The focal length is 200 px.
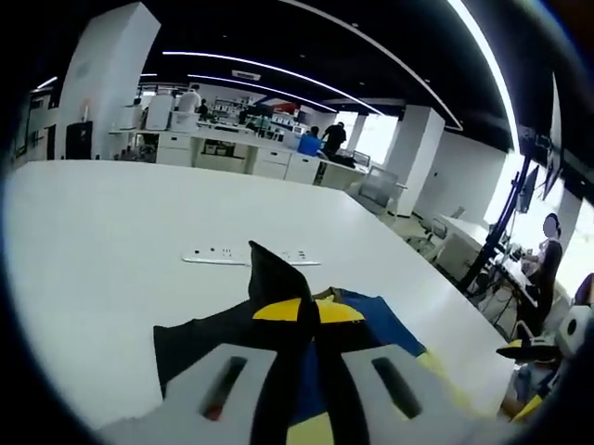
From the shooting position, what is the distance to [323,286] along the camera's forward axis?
0.367 metres

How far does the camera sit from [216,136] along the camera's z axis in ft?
6.375

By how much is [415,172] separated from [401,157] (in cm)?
48.4

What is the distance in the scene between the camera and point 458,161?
3.596 m

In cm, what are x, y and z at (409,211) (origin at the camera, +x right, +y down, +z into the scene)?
(251.1, -16.7, 427.2)

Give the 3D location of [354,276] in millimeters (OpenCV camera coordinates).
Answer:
(109, 131, 421)

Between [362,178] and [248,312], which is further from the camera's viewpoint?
[362,178]

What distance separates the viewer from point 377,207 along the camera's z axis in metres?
2.488

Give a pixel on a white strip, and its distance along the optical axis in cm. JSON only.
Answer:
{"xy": [218, 257], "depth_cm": 34.5}

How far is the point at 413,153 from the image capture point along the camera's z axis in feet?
11.833

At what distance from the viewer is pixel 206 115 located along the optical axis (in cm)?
405.6

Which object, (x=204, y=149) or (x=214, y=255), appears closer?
(x=214, y=255)

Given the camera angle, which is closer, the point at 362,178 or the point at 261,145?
the point at 261,145

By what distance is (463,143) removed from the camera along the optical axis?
3.433 meters

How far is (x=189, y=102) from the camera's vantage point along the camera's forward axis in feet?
9.520

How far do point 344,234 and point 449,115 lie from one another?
4618 millimetres

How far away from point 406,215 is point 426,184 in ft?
3.750

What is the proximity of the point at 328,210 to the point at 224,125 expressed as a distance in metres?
4.742

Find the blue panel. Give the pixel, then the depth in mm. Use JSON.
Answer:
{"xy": [376, 321], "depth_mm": 304}
